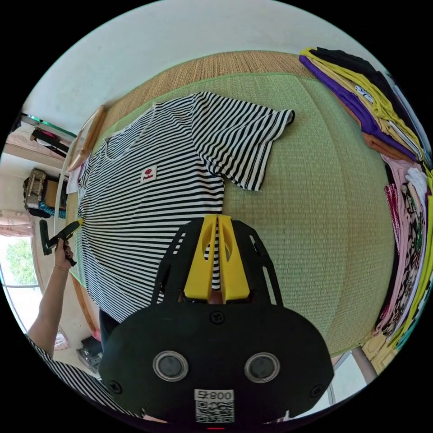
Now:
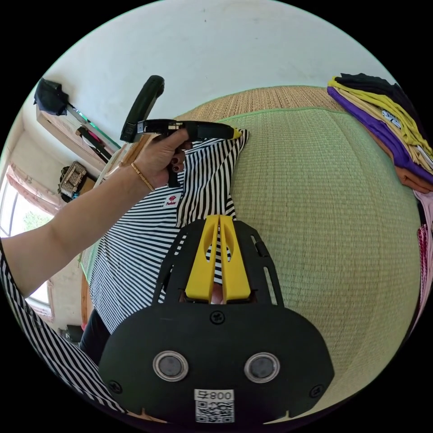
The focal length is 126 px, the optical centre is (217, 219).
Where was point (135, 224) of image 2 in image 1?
[114, 212]
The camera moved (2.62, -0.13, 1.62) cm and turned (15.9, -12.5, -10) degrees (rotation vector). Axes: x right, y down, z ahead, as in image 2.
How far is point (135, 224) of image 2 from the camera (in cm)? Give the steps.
Match in image 1: (114, 212)
Lens distortion: too large to triangulate
Estimated depth ≈ 34.9 cm
